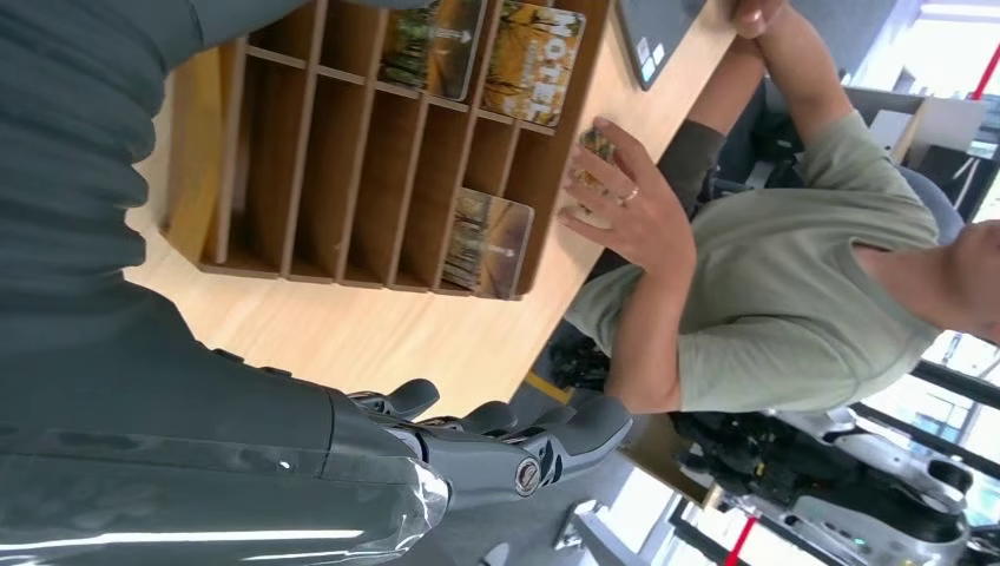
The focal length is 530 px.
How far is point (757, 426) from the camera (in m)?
1.141
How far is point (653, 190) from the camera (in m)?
0.458
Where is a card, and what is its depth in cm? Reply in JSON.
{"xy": [491, 229], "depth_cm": 30.8}
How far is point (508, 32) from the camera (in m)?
0.278
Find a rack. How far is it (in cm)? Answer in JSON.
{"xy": [355, 152], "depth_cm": 26.3}
